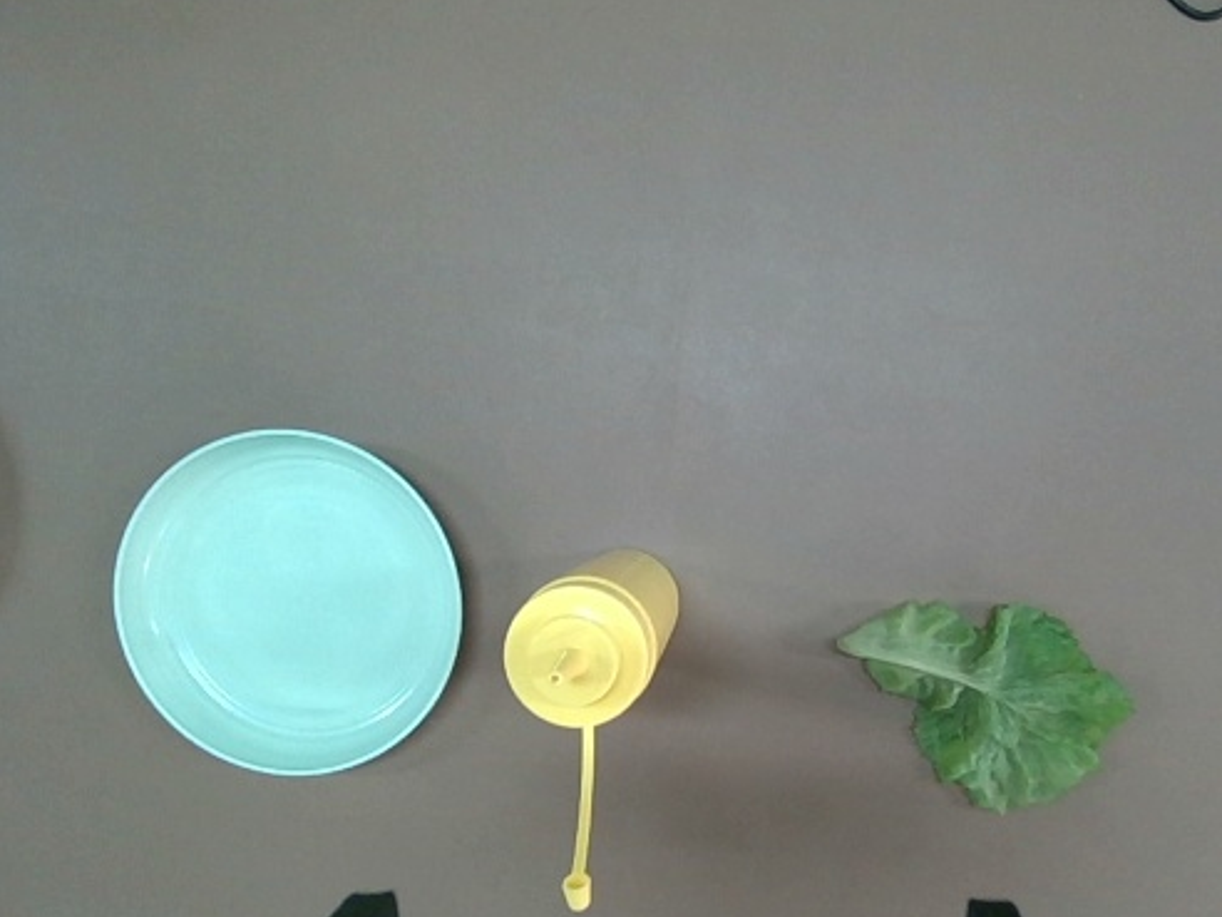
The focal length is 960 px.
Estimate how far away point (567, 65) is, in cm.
53.5
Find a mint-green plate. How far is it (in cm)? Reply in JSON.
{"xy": [286, 602], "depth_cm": 56.0}
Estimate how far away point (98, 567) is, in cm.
56.6
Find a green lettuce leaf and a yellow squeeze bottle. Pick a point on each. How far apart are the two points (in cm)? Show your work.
Green lettuce leaf: at (997, 697), depth ≈ 55.3 cm
Yellow squeeze bottle: at (594, 637), depth ≈ 40.1 cm
Difference across the image ≈ 21.1 cm
Depth difference = 55.3 − 40.1 = 15.2 cm
Total distance = √(difference across the image² + depth difference²) = √(21.1² + 15.2²) = 26.0 cm
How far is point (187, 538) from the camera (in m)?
0.552
